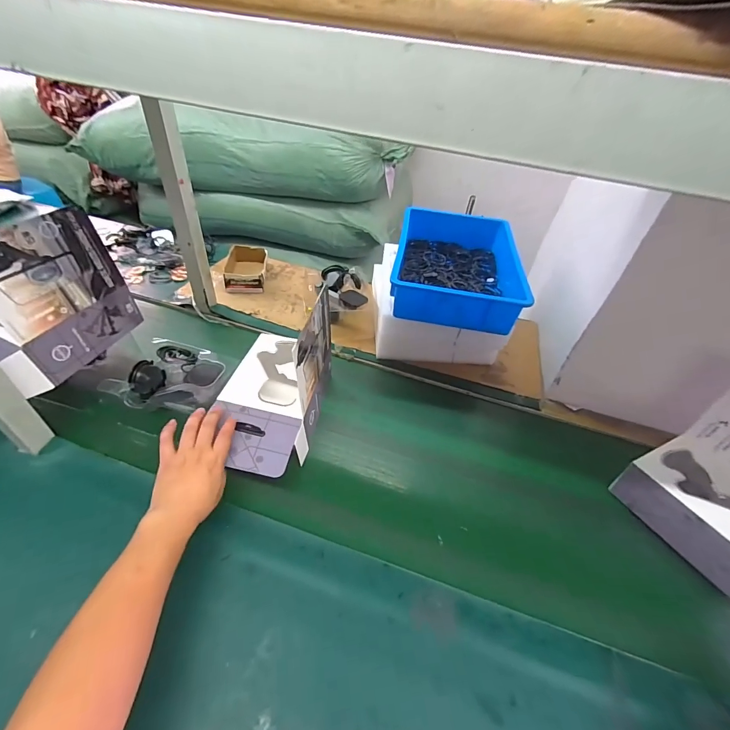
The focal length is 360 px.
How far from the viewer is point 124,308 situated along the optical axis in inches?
26.98

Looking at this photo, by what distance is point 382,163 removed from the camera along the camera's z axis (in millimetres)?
1518

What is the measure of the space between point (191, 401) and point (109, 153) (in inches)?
74.88

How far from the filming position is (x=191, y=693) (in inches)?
15.63

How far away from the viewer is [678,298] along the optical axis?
0.624 m

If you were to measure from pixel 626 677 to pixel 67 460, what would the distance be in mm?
867

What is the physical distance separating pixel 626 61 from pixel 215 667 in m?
0.613

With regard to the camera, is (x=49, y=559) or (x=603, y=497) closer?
(x=49, y=559)

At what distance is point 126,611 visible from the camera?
13.54 inches

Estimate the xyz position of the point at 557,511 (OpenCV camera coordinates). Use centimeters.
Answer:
(33.2, 25.2, 61.3)

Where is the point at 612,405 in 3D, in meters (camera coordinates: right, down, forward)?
(0.510, 0.084, 0.734)

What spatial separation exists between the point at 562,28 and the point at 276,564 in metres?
0.580

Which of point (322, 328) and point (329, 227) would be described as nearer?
point (322, 328)

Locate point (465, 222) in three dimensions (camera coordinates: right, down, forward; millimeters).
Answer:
(277, -395, 985)

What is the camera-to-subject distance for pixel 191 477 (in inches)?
18.93

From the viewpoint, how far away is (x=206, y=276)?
853mm

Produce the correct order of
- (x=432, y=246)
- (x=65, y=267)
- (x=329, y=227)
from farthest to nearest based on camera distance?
(x=329, y=227), (x=432, y=246), (x=65, y=267)

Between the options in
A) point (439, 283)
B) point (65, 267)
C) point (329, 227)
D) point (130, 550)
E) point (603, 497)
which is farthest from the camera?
point (329, 227)

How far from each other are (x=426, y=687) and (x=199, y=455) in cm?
40.7

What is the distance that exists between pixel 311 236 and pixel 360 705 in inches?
67.19

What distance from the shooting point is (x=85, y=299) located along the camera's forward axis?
2.026 ft

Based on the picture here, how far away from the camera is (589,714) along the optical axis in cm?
41.6

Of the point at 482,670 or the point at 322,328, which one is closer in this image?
the point at 482,670
